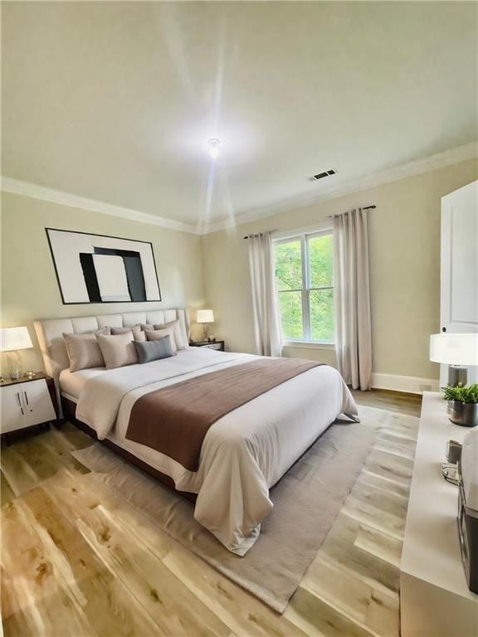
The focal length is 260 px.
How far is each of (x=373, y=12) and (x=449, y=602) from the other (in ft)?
8.20

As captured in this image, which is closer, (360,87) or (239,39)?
(239,39)

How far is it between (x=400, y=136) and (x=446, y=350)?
212 cm

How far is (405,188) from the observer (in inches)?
125

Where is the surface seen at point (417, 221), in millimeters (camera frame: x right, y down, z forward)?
(2120, -1152, 3135)

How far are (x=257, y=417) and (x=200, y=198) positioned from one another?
3217mm

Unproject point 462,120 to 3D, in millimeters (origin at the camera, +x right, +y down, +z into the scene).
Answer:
(1953, -1729, 2299)

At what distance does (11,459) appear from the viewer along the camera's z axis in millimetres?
2412

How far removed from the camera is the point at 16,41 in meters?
1.43

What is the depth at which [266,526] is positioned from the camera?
5.17 feet

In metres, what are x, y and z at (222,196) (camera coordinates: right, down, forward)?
(-0.23, -1.74, 3.77)

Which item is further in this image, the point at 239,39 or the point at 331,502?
the point at 331,502

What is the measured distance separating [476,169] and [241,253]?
3.13 metres

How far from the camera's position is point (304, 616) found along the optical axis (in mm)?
1125

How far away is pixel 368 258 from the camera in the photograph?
3453mm

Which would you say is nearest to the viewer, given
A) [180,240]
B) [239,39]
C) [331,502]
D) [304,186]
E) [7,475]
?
[239,39]

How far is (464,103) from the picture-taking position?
6.78 ft

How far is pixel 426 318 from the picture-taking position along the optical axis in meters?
3.16

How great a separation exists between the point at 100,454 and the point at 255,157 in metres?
3.28

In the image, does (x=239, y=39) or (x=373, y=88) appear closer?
(x=239, y=39)

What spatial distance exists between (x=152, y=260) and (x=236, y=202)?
5.39ft

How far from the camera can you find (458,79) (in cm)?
183

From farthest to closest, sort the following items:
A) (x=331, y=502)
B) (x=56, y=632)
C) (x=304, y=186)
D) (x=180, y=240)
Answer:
(x=180, y=240) → (x=304, y=186) → (x=331, y=502) → (x=56, y=632)
